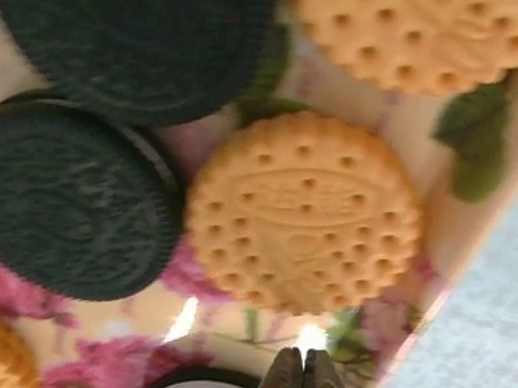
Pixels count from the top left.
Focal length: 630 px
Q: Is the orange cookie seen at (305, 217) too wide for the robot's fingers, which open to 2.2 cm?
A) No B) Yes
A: B
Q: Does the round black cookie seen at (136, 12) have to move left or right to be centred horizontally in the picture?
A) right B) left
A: A
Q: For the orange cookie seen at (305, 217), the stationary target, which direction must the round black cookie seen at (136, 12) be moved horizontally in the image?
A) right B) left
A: A
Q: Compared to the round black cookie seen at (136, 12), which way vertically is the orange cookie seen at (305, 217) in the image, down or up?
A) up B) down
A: B
